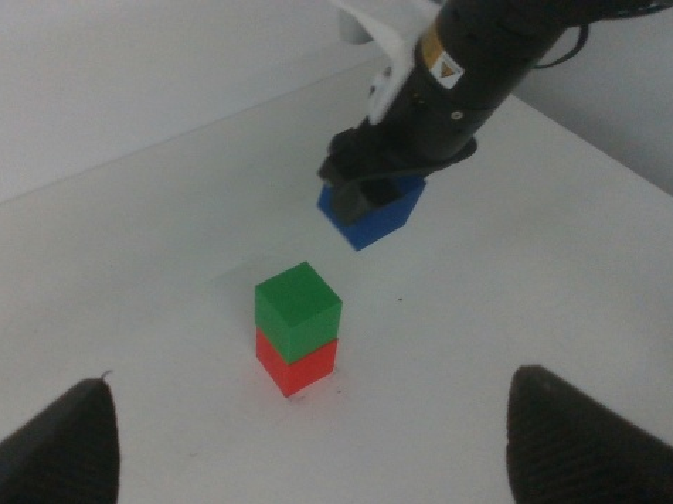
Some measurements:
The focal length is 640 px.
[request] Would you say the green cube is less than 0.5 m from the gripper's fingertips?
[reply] yes
